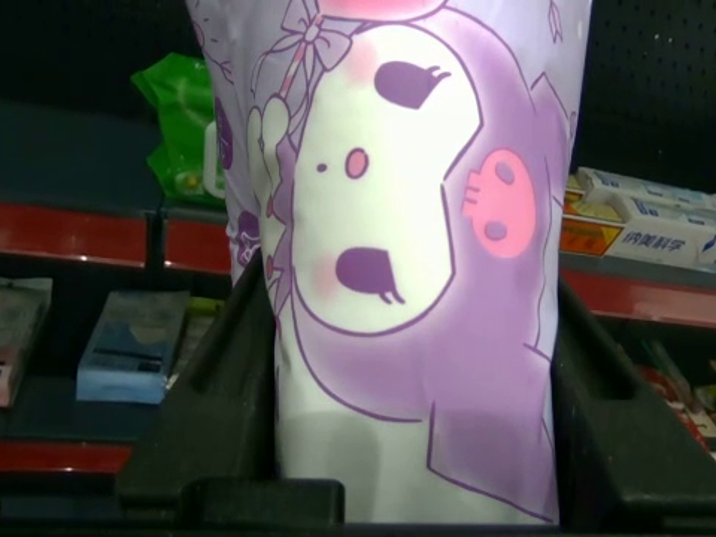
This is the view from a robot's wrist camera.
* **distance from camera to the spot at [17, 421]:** 652 mm
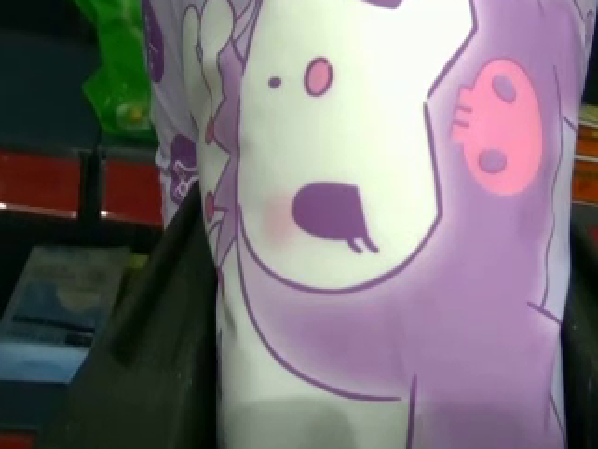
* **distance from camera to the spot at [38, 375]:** 720 mm
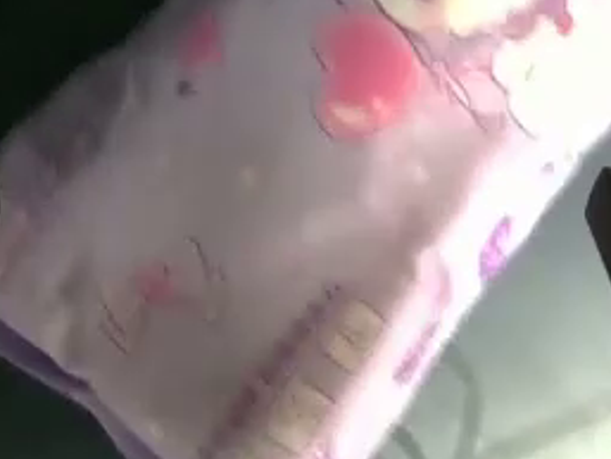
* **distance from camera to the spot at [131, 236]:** 146 mm
